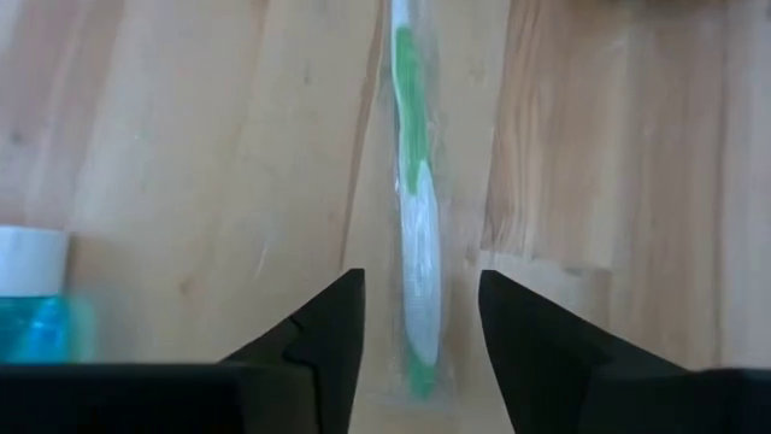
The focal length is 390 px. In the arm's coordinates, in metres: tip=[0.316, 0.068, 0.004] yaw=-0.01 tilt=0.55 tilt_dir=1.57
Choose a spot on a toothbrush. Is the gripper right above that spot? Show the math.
Toothbrush: at (422, 264)
Going straight down, the gripper lands at: (418, 287)
Offset right in the image ≈ 0.001 m
Offset up in the image ≈ 0.007 m
Image right, in the arm's axes = (cos(yaw), sin(yaw)) = (cos(-0.01), sin(-0.01)) = (1.000, -0.010)
Image up, in the arm's axes = (-sin(yaw), cos(yaw)) = (0.010, 1.000)
Move = offset right · image right + offset up · image up = 0.001 · (1.000, -0.010) + 0.007 · (0.010, 1.000) = (0.001, 0.007) m
Goal = tip + move = (0.316, 0.068) + (0.001, 0.007) = (0.317, 0.075) m
Distance to move = √(0.001² + 0.007²) = 0.007 m
Lined up (within 0.02 m)? 0.007 < 0.02, so yes
